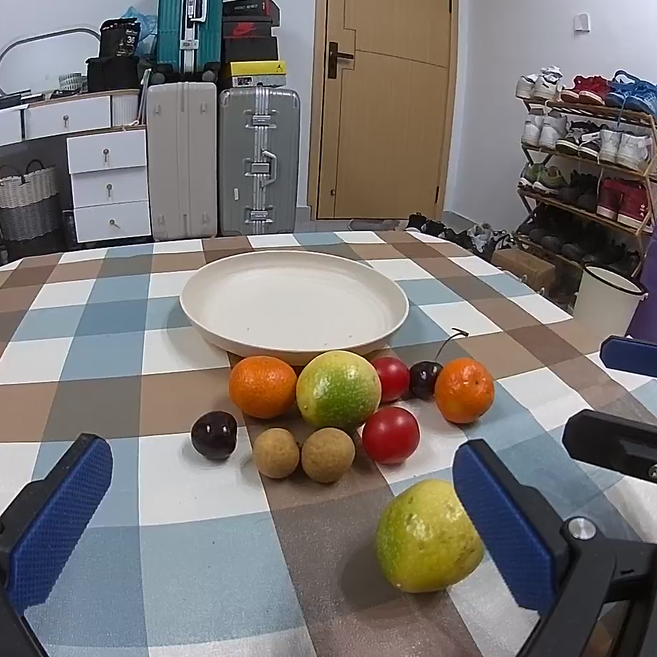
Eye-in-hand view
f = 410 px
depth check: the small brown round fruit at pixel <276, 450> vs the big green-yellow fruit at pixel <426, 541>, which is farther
small brown round fruit
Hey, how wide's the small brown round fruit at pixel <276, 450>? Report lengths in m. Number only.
0.028
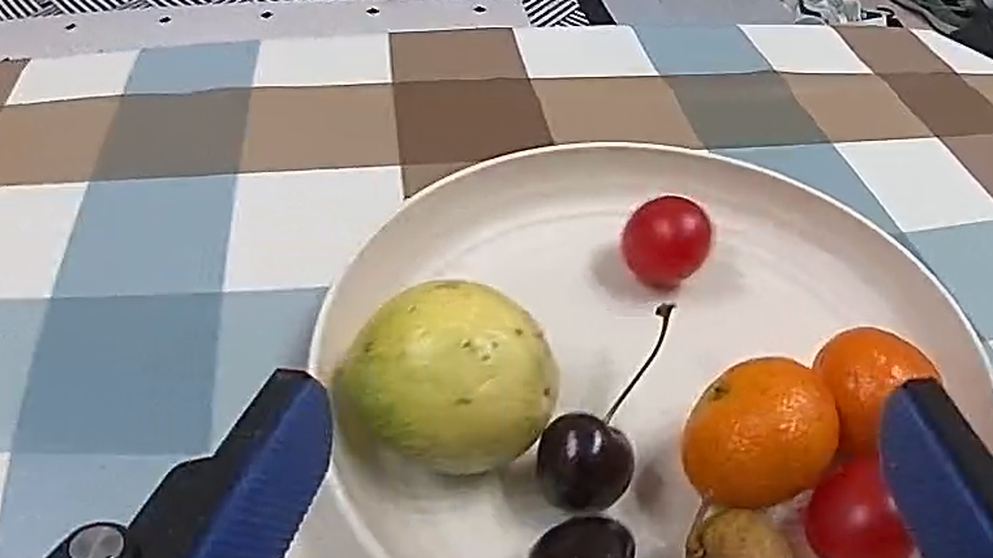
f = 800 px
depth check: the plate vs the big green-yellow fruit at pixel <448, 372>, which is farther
plate
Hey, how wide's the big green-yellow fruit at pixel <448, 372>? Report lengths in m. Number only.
0.058
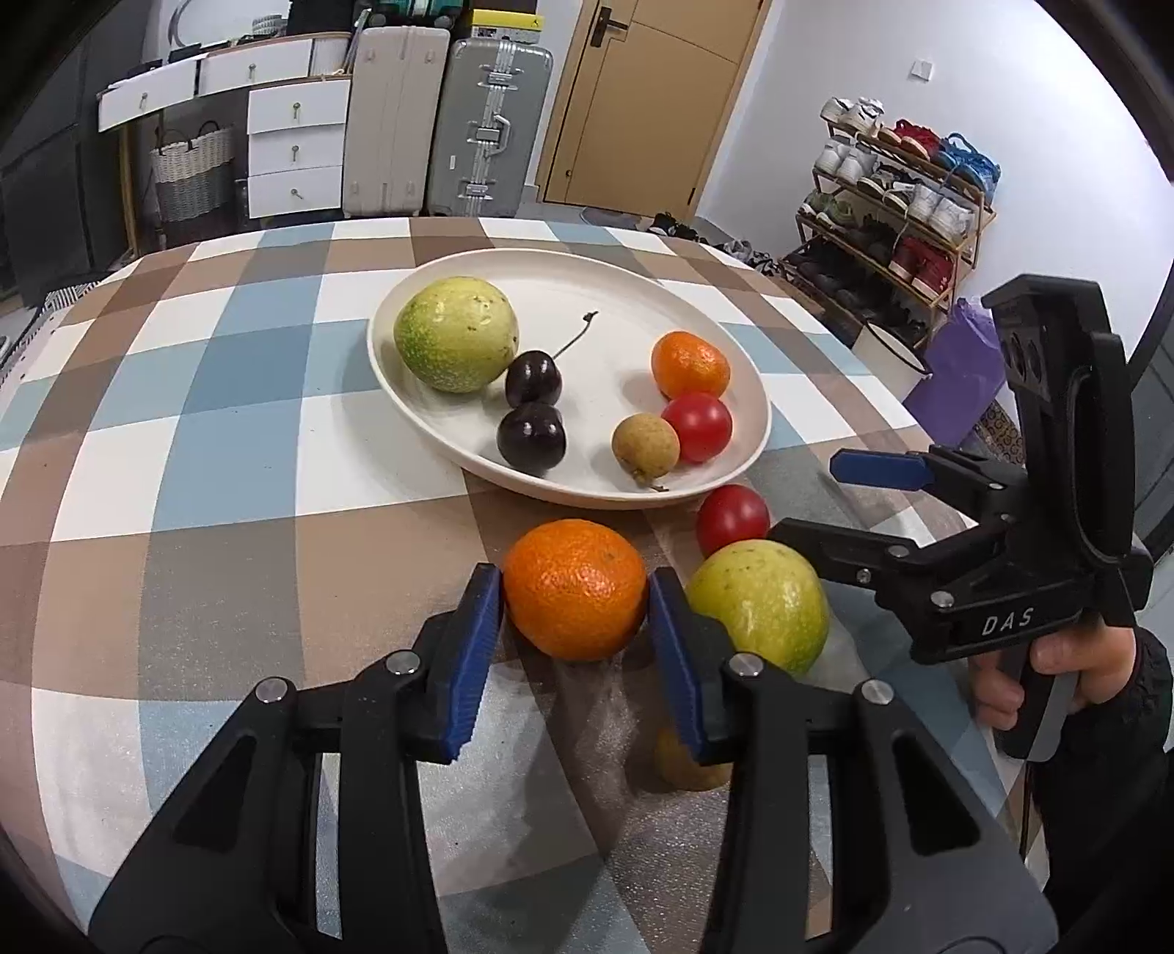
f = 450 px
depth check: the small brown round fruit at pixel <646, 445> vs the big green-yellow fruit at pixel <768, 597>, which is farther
small brown round fruit
